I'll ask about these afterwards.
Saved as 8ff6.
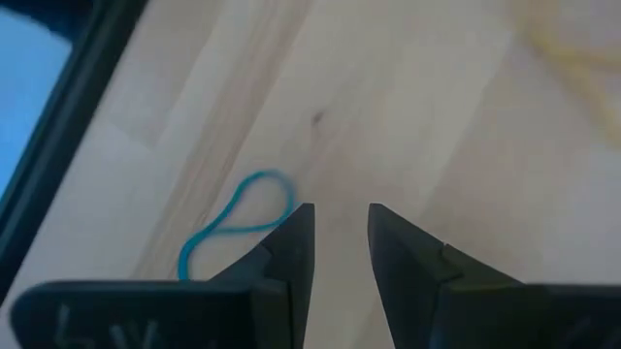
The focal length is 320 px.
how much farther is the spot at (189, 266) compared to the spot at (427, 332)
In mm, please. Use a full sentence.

The camera's distance to the spot at (189, 266) is greater than its distance to the spot at (427, 332) by 97 millimeters.

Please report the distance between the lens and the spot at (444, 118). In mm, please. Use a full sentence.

In this image, the depth of the spot at (444, 118) is roughly 145 millimeters.

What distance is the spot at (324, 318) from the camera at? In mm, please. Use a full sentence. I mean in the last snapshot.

The distance from the camera to the spot at (324, 318) is 147 millimeters.

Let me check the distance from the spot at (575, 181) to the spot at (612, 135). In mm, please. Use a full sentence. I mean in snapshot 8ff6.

The straight-line distance between the spot at (575, 181) and the spot at (612, 135) is 24 millimeters.

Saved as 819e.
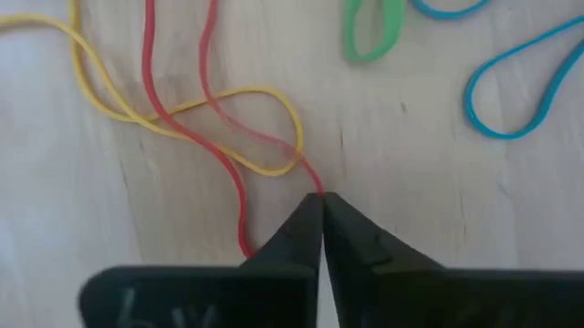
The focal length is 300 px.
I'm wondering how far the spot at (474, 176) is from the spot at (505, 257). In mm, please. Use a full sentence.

The Euclidean distance from the spot at (505, 257) to the spot at (474, 176) measures 31 millimeters.

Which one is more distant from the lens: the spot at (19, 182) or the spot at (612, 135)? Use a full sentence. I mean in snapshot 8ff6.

Between the spot at (19, 182) and the spot at (612, 135), the greater distance from the camera belongs to the spot at (19, 182).

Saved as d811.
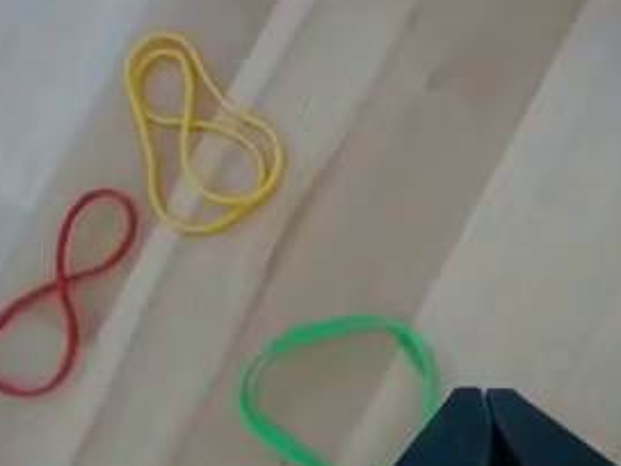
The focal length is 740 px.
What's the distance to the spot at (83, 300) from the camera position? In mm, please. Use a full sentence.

The spot at (83, 300) is at a depth of 259 millimeters.

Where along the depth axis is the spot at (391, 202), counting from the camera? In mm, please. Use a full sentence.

Measured from the camera, the spot at (391, 202) is 227 millimeters away.

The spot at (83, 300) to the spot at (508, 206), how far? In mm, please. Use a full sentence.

From the spot at (83, 300) to the spot at (508, 206) it is 145 millimeters.

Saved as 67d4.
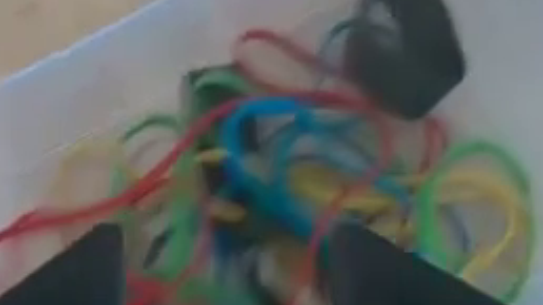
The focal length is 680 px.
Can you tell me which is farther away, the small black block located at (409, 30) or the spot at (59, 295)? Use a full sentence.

Checking the small black block located at (409, 30) against the spot at (59, 295), the farther from the camera turns out to be the small black block located at (409, 30).

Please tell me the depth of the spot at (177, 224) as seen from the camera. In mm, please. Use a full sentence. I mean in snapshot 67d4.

The spot at (177, 224) is at a depth of 213 millimeters.

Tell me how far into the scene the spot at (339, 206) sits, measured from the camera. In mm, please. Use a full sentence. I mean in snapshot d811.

As far as I can tell, the spot at (339, 206) is 233 millimeters from the camera.

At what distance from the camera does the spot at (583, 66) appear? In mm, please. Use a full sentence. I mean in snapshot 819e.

The camera is separated from the spot at (583, 66) by 93 millimeters.

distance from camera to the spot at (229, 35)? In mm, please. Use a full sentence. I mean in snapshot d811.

The depth at the spot at (229, 35) is 262 millimeters.

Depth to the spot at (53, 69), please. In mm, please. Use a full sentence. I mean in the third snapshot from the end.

The spot at (53, 69) lies at roughly 99 millimeters from the camera.

